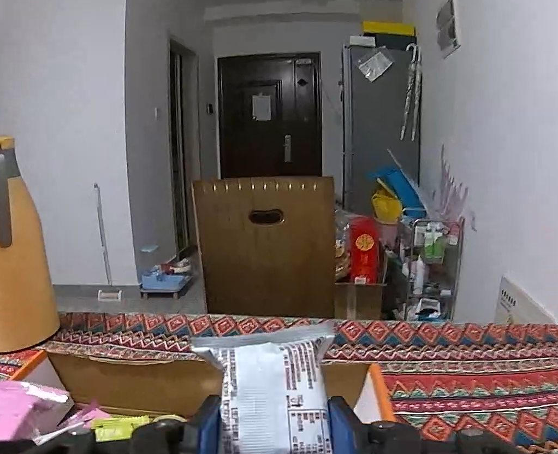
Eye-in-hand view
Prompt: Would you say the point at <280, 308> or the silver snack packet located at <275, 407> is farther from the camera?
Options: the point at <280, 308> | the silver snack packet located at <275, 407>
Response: the point at <280, 308>

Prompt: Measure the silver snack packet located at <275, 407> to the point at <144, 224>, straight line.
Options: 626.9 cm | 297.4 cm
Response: 297.4 cm

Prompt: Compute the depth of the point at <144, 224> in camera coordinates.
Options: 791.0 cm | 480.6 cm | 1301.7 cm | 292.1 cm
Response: 292.1 cm

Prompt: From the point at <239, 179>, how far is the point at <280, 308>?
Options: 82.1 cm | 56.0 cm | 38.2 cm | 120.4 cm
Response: 38.2 cm

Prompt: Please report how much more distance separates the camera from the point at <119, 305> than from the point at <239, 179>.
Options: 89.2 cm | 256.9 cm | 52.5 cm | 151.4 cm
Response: 151.4 cm

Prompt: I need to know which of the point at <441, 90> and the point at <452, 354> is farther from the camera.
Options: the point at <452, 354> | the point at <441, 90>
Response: the point at <441, 90>

